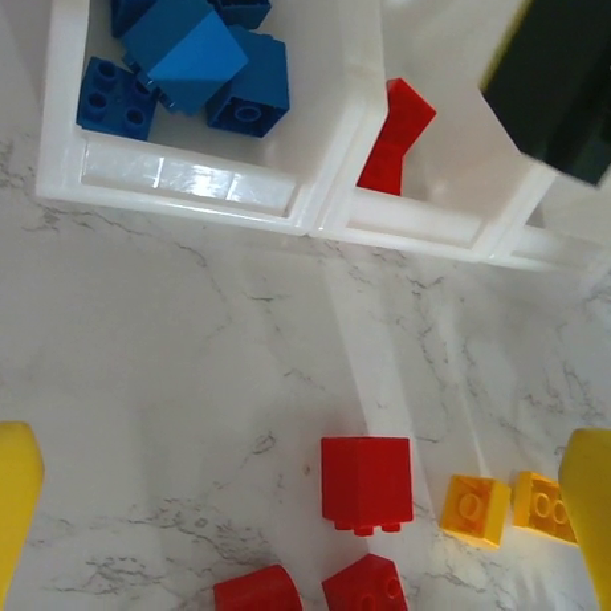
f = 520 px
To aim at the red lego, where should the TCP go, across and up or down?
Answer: Right 3.0 centimeters; down 11.8 centimeters
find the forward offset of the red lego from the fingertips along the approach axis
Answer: 9.4 centimeters
